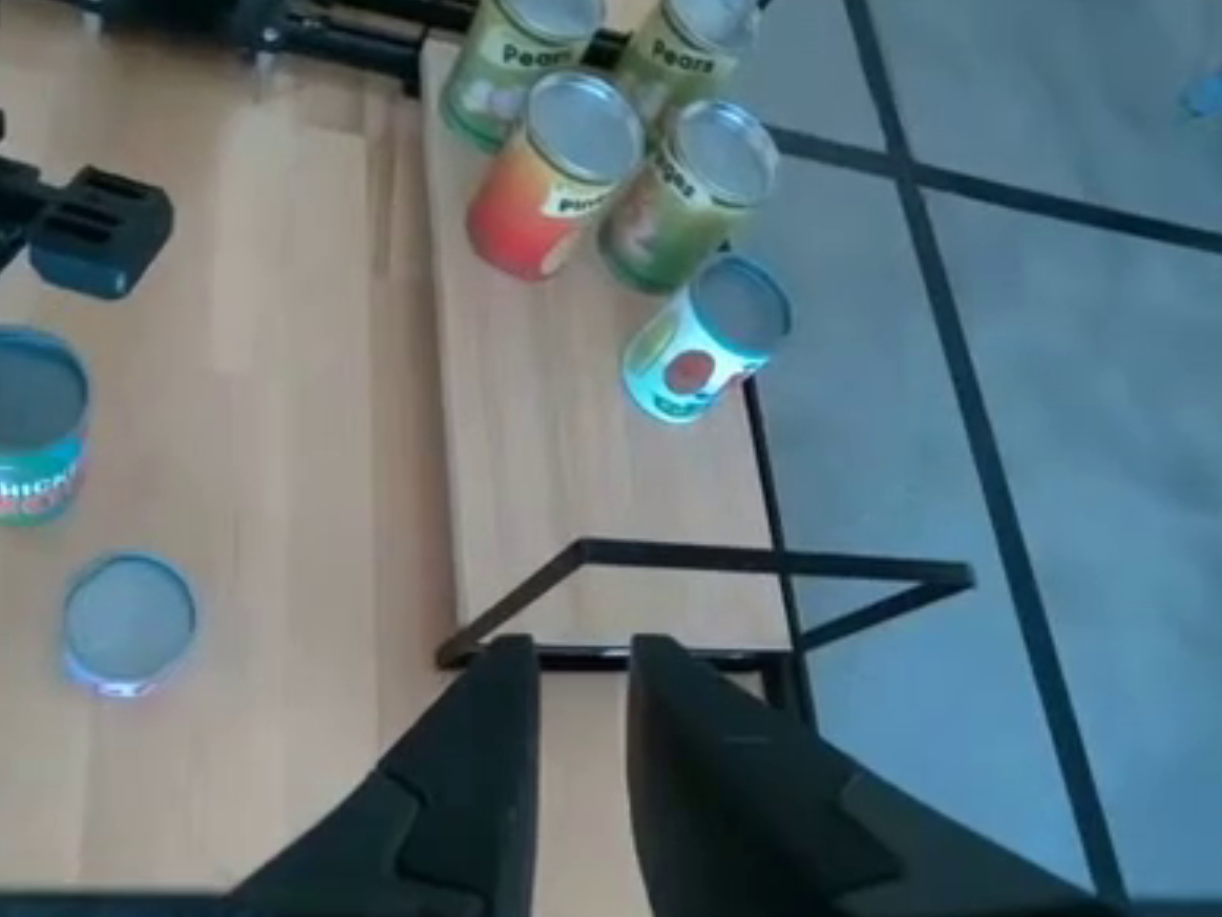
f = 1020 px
What should the robot do to move the green can located at (700, 187) to where the red-orange can located at (568, 159) is? Give the distances along the camera's left/right, up/down and forward/back.
A: 3in to the right, 0in up, 1in back B: 3in to the left, 0in up, 1in back
B
I'm curious, is the red-orange can located at (568, 159) wider than 3.5in?
A: No B: Yes
A
